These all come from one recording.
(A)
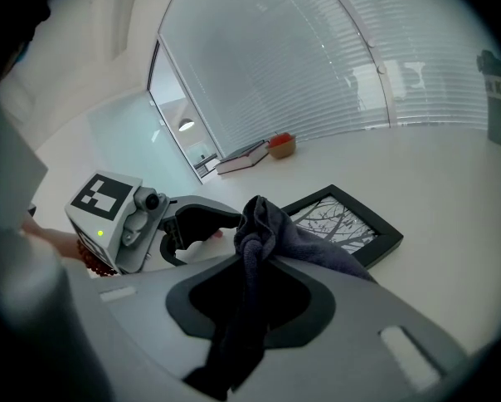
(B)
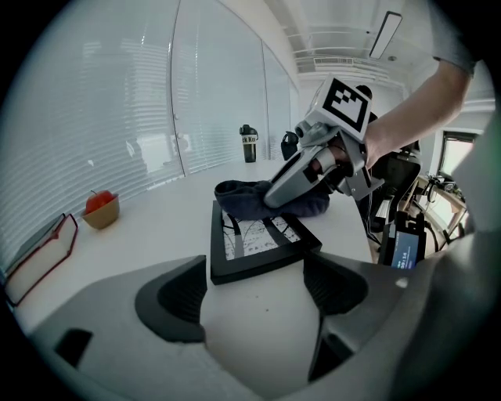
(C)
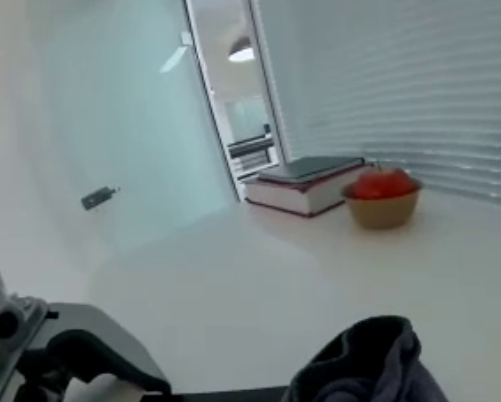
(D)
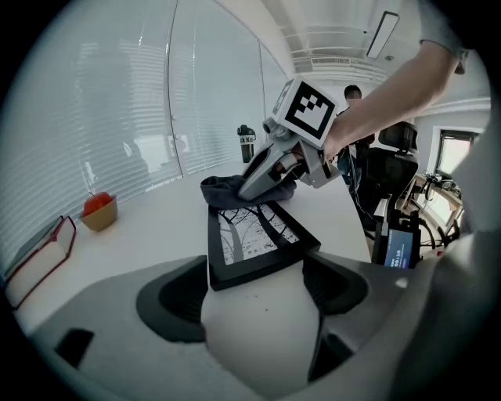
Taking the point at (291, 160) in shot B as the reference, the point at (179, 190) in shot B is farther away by six inches.
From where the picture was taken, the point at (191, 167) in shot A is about seventy inches away.
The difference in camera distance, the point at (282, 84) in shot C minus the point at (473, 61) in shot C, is twenty-four inches.
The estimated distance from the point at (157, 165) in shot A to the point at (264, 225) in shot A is seventy-five inches.
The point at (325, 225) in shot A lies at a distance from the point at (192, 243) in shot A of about nine inches.
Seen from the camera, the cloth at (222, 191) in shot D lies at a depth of seven inches.
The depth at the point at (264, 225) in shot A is four inches.
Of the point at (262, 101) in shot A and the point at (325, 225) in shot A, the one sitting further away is the point at (262, 101) in shot A.
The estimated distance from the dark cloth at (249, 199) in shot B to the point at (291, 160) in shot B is four inches.
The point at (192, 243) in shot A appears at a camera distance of nine inches.
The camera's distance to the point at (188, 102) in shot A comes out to thirty-three inches.
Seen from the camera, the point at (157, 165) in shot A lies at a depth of fifty-six inches.
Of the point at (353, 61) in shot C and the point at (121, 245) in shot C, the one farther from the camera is the point at (121, 245) in shot C.
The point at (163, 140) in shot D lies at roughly seventeen inches from the camera.
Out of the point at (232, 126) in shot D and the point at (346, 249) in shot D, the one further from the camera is the point at (232, 126) in shot D.
